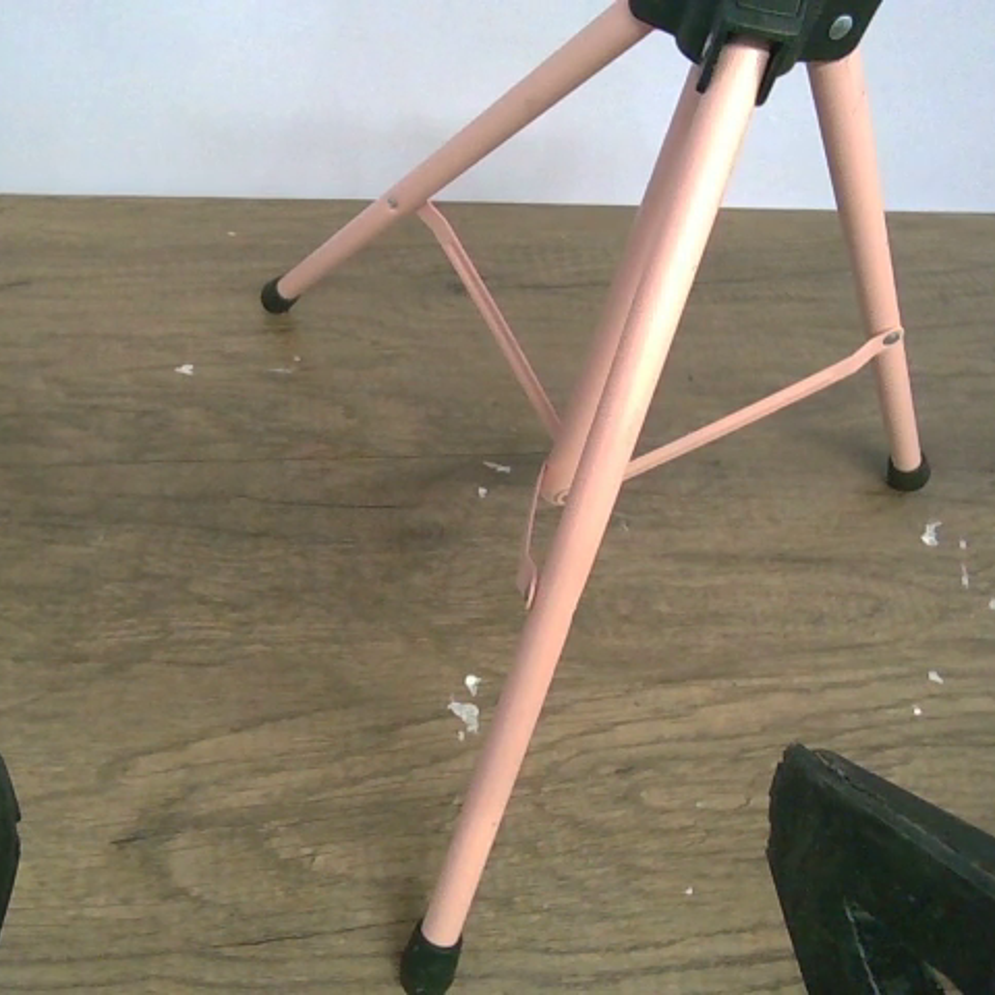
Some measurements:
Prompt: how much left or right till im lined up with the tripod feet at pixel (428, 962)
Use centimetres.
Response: Maybe 1.3 cm right.

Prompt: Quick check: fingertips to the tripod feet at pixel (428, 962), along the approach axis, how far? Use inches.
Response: Estimated 4.5 in.

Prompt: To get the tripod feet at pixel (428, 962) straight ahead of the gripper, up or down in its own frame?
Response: It's down.

